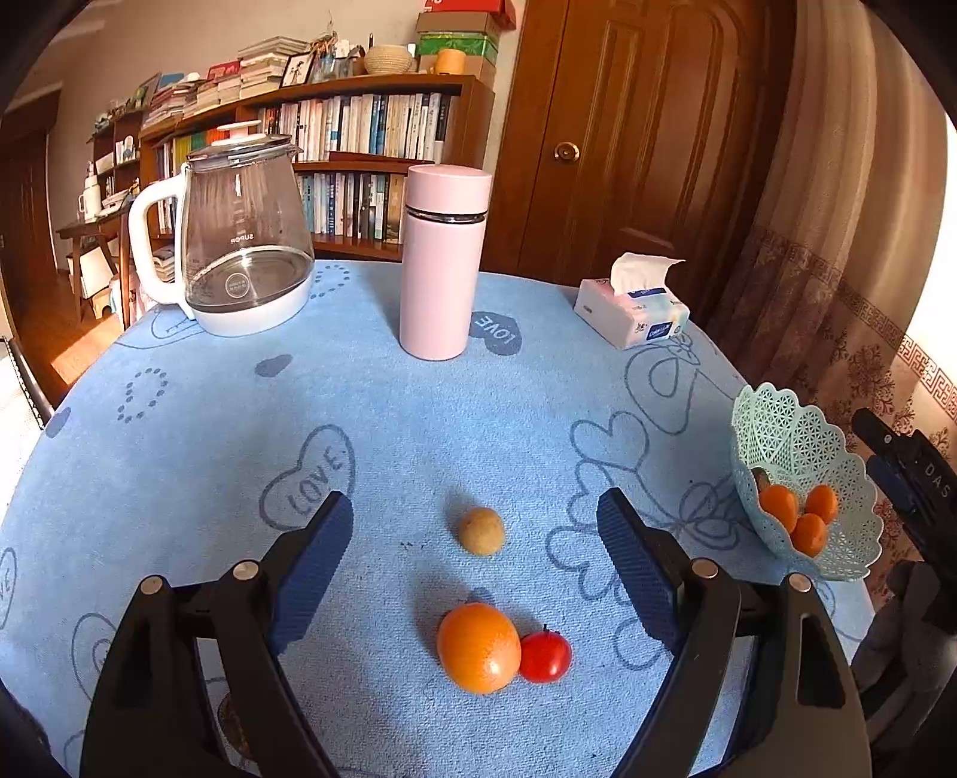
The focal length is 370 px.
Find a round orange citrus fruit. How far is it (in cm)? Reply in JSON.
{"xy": [478, 647], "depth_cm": 12.8}
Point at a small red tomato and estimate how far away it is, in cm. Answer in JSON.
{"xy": [544, 655], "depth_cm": 13.7}
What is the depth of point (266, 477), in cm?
20.4
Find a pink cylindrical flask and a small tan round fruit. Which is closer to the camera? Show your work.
Pink cylindrical flask: at (441, 263), depth ≈ 26.8 cm
Small tan round fruit: at (481, 530), depth ≈ 18.7 cm
Compare the depths: 18.7 < 26.8
Closer to the camera: small tan round fruit
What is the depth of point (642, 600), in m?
0.076
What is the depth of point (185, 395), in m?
0.231
